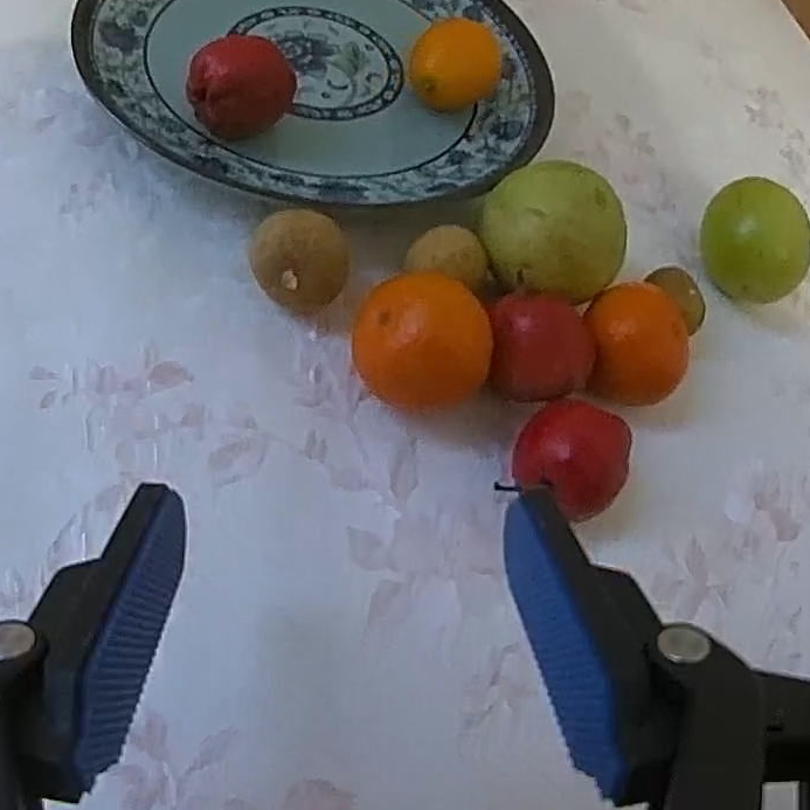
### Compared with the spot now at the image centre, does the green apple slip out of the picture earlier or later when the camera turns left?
Earlier

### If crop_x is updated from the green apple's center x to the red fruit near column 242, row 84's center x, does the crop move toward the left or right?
Left

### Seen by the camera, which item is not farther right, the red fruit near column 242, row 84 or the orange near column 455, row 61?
The red fruit

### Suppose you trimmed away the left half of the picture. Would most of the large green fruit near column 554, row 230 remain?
Yes

